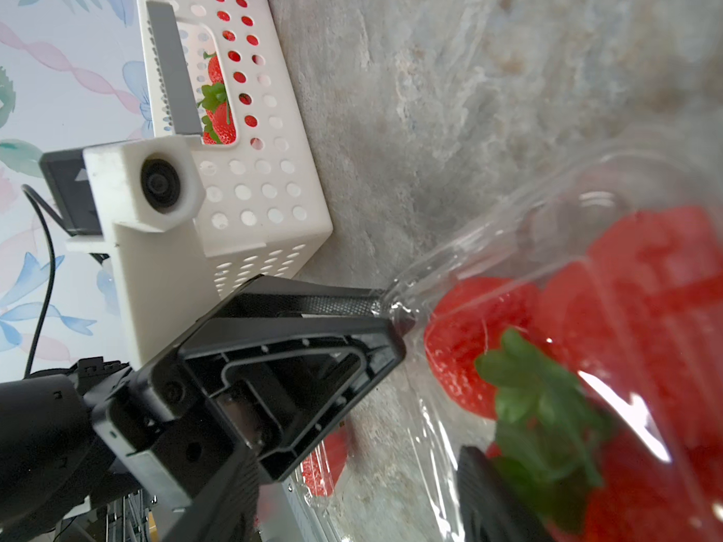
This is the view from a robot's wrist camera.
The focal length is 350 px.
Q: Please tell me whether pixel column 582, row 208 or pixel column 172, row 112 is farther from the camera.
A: Pixel column 172, row 112
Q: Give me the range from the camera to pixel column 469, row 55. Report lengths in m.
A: ~0.119 m
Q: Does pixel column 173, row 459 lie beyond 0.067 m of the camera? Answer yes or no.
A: Yes
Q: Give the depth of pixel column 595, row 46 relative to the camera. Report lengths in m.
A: ~0.087 m
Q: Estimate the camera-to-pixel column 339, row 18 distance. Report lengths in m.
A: ~0.181 m
